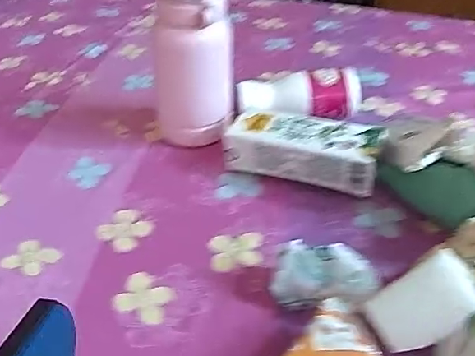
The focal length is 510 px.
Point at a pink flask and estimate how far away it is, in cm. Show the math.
Pixel: (191, 48)
Opposite edges: (151, 48), (234, 43)
Size in the image = sqrt((234 - 151)**2 + (48 - 43)**2) = 83 px
True size ~ 6.8 cm
Depth = focal length * true size / size in the image = 510 * 6.8 / 83 = 41.8 cm
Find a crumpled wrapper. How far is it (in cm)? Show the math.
Pixel: (325, 270)
Opposite edges: (272, 274), (379, 274)
Size in the image = 379 - 272 = 107 px
True size ~ 6.5 cm
Depth = focal length * true size / size in the image = 510 * 6.5 / 107 = 31.0 cm
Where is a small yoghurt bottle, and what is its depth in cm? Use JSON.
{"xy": [304, 94], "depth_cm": 45.7}
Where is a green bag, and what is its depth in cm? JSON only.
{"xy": [440, 192], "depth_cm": 35.8}
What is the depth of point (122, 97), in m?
0.51
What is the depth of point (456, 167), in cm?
35.7
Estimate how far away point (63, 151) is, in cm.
42.4
